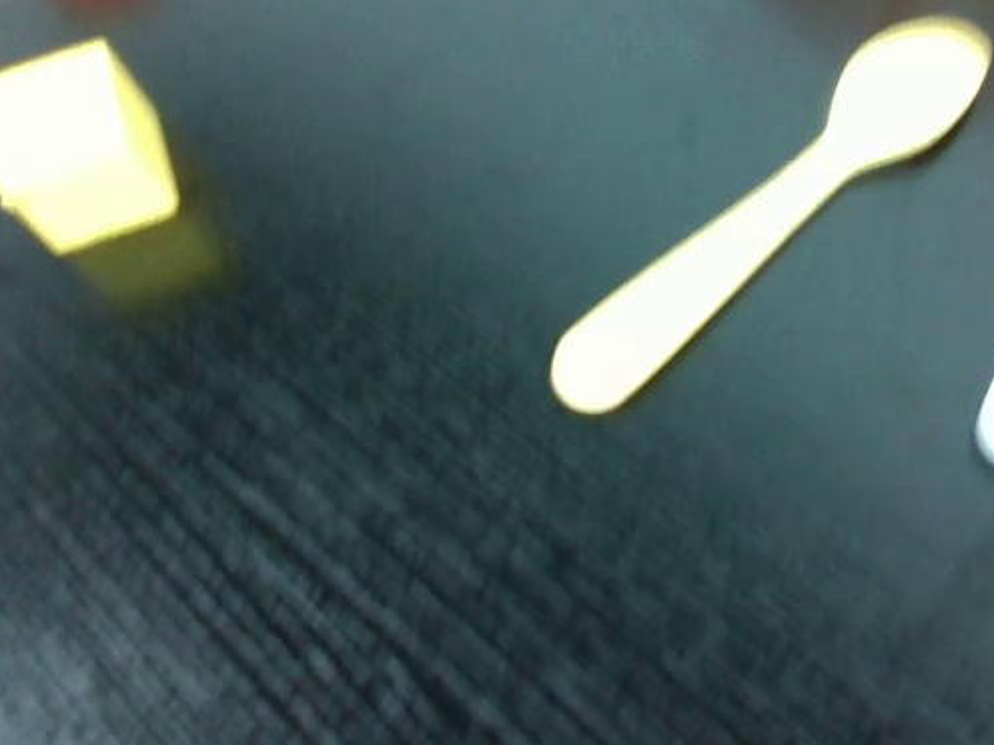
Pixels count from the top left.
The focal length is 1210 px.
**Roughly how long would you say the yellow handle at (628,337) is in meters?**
0.11

